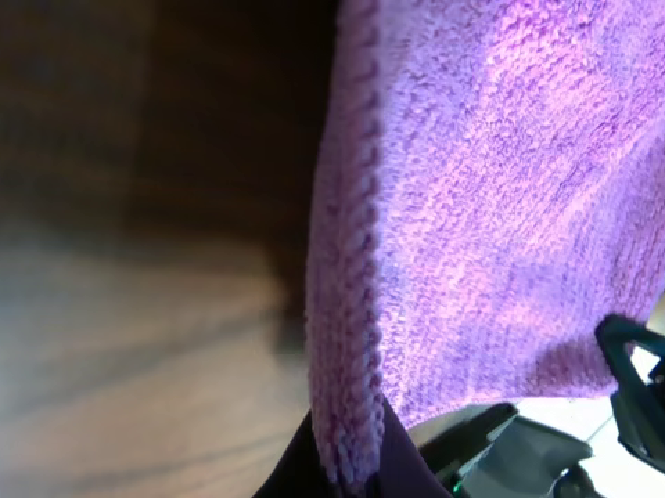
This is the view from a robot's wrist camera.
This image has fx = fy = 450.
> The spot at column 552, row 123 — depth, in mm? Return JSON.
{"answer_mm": 137}
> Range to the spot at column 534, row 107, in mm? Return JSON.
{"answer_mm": 127}
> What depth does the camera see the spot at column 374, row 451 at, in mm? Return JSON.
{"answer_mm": 65}
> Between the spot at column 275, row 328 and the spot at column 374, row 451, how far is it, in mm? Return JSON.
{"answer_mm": 62}
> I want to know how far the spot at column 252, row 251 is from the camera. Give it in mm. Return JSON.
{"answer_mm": 98}
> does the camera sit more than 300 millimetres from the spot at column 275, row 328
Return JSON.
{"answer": false}
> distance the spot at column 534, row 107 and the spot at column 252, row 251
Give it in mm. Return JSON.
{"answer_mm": 90}
